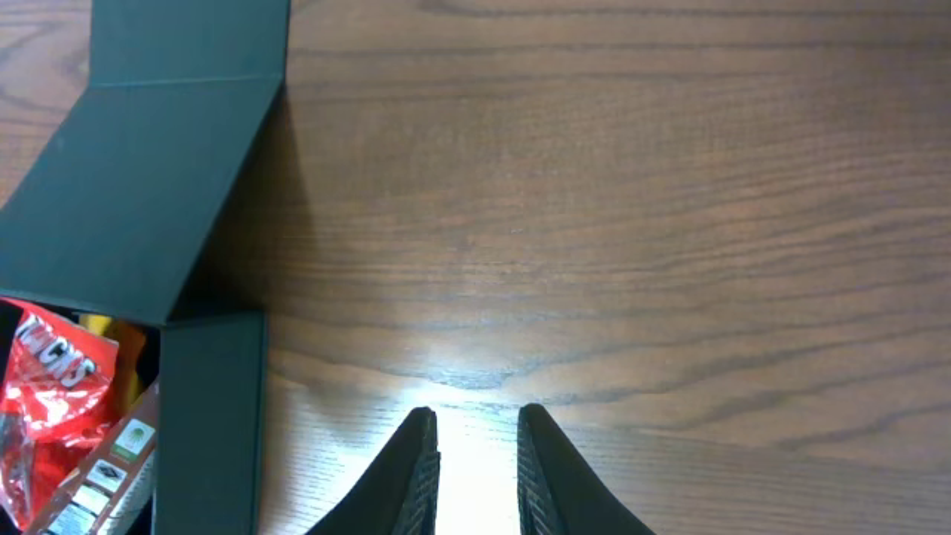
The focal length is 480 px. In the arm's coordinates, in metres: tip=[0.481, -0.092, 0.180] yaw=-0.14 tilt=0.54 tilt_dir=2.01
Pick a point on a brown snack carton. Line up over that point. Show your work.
Brown snack carton: at (104, 492)
Going straight down, the gripper lands at: (575, 330)
Gap right in the image ≈ -0.246 m
Gap up in the image ≈ -0.090 m
Image right, in the arm's axes = (cos(yaw), sin(yaw)) = (cos(-0.14), sin(-0.14)) = (0.990, -0.140)
Image up, in the arm's axes = (-sin(yaw), cos(yaw)) = (0.140, 0.990)
Move = gap right * image right + gap up * image up = -0.246 * (0.990, -0.140) + (-0.090) * (0.140, 0.990) = (-0.256, -0.055) m
New position = tip + move = (0.481, -0.092) + (-0.256, -0.055) = (0.225, -0.147) m
Distance to move = sqrt((-0.256)^2 + (-0.055)^2) = 0.262 m
Already lined up (within 0.02 m)? 0.262 >= 0.02, so no
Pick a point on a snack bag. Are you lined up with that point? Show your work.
Snack bag: at (57, 415)
Going straight down, the gripper lands at: (575, 330)
Gap right in the image ≈ -0.317 m
Gap up in the image ≈ -0.060 m
Image right, in the arm's axes = (cos(yaw), sin(yaw)) = (cos(-0.14), sin(-0.14)) = (0.990, -0.140)
Image up, in the arm's axes = (-sin(yaw), cos(yaw)) = (0.140, 0.990)
Move = gap right * image right + gap up * image up = -0.317 * (0.990, -0.140) + (-0.060) * (0.140, 0.990) = (-0.322, -0.015) m
New position = tip + move = (0.481, -0.092) + (-0.322, -0.015) = (0.159, -0.107) m
Distance to move = sqrt((-0.322)^2 + (-0.015)^2) = 0.322 m
Lined up (within 0.02 m)? 0.322 >= 0.02, so no
